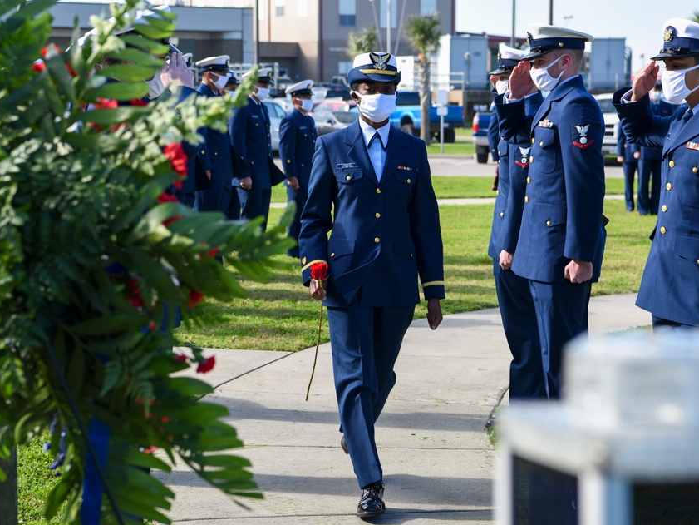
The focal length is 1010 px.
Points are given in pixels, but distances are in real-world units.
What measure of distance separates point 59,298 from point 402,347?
5.32 metres

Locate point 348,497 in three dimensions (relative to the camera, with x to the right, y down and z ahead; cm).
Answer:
(0, 104, 447)

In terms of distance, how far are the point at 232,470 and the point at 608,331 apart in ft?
19.5

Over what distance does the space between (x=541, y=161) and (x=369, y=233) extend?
0.92m

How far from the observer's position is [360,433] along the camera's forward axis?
4315 mm

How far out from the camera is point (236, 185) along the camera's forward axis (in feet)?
36.0

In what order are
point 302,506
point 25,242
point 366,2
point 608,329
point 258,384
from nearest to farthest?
1. point 25,242
2. point 302,506
3. point 258,384
4. point 608,329
5. point 366,2

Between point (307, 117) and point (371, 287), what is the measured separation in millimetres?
7926

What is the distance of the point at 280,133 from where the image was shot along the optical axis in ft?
39.5

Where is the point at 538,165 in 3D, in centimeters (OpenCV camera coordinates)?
(91, -47, 482)

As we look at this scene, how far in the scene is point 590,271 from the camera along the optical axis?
4550 millimetres

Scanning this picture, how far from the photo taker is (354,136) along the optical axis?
183 inches

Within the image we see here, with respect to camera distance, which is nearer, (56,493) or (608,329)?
(56,493)

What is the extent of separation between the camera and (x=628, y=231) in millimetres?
14099

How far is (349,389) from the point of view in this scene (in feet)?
14.4

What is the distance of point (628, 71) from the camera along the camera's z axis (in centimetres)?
5669

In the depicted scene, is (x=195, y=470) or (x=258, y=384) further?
(x=258, y=384)

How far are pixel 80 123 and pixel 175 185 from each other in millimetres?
364

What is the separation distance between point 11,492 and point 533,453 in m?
2.68

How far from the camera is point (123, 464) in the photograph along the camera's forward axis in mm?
2255

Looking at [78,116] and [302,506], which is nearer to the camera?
[78,116]

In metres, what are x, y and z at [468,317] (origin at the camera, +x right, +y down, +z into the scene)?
(1.00, 0.46, 8.42)

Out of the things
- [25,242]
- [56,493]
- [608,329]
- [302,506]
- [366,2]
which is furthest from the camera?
[366,2]
